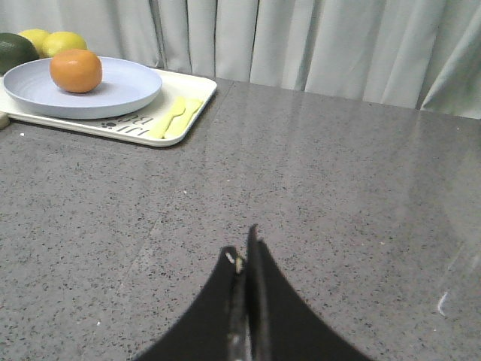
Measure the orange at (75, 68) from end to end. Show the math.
Physical size ≈ 6.3 cm
Endpoints: (75, 49), (75, 92)
Apparent size = 92 − 49 = 43 px
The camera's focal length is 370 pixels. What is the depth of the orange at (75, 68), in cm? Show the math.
Depth = focal length × physical size / apparent size = 370 × 6.3 / 43 = 54.2 cm
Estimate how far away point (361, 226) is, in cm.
39.6
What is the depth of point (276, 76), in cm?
74.0
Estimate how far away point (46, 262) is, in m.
0.309
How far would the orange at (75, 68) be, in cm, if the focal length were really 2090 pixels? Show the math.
Depth = focal length × physical size / apparent size = 2090 × 6.3 / 43 = 306.2 cm
